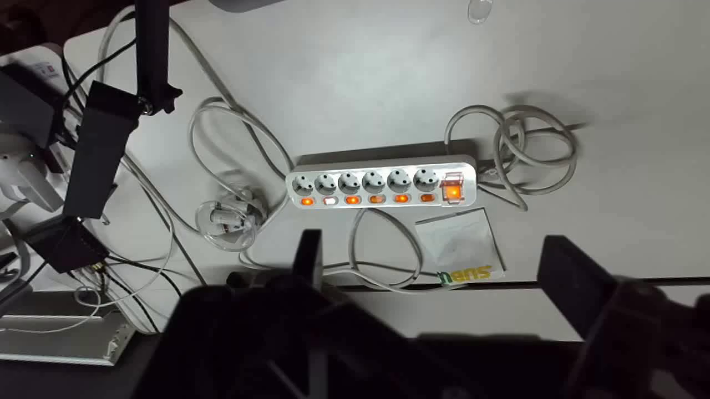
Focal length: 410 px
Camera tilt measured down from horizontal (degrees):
52
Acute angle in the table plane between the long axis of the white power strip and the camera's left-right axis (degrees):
12
